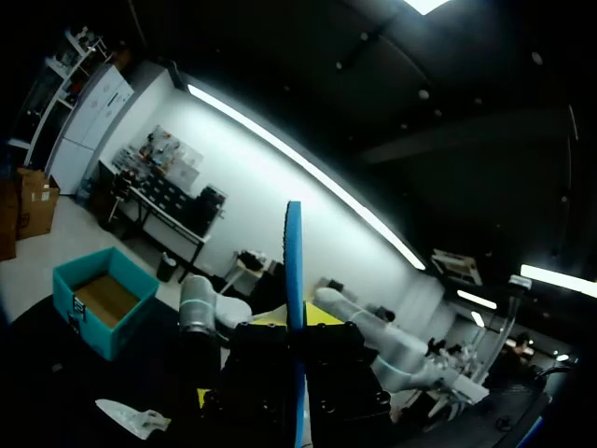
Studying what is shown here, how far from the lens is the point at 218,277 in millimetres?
2779

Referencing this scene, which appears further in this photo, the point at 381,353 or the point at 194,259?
the point at 194,259

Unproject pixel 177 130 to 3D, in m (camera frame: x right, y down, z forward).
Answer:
(-2.064, -1.681, 2.569)

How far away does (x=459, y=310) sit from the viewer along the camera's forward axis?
209.46 inches

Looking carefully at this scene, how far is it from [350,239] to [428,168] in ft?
6.439

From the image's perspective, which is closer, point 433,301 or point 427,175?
point 427,175

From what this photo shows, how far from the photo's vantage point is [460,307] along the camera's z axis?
5159 mm

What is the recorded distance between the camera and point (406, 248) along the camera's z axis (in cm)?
366.1

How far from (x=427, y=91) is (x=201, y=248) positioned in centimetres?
361.2

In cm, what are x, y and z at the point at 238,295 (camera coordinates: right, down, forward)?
(-102.2, 110.8, 307.0)

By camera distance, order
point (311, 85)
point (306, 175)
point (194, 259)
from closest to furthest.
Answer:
1. point (311, 85)
2. point (194, 259)
3. point (306, 175)

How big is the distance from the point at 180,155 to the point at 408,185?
12.788 ft

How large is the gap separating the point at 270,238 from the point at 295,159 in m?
1.326

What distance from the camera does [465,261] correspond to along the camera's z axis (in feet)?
7.854

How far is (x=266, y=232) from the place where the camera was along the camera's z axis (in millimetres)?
3146

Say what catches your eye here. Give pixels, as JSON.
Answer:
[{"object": "insole", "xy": [293, 251]}]

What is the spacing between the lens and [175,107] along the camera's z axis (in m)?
2.508

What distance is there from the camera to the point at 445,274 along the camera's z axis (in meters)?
3.452
